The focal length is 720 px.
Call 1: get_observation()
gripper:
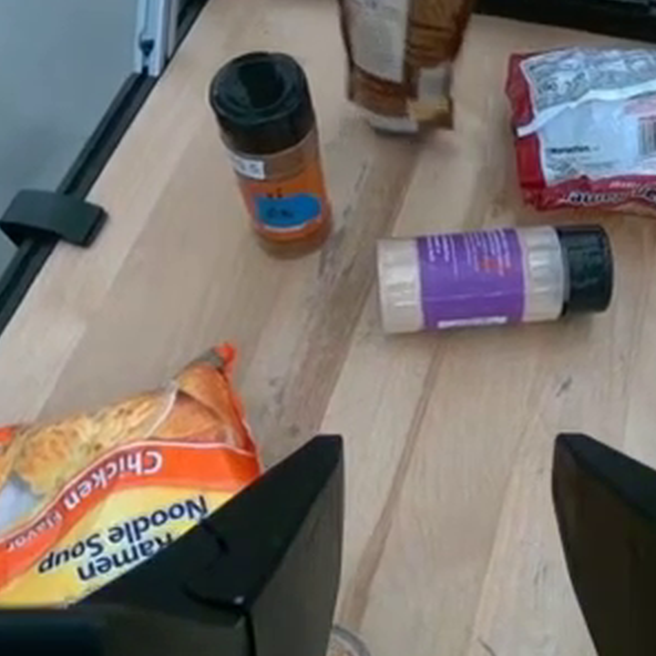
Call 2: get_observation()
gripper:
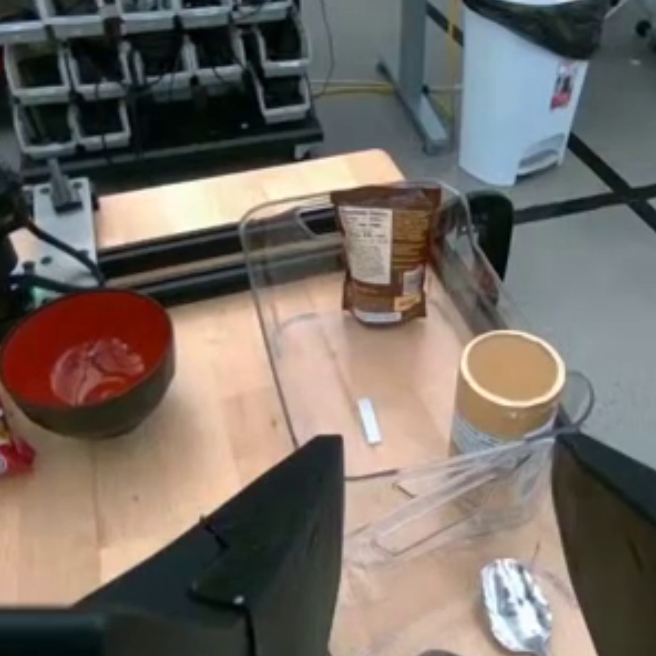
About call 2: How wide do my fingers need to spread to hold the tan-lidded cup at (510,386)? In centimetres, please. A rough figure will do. Just about 6cm.
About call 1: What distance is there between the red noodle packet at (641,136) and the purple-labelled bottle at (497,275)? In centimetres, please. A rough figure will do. I get 11cm.
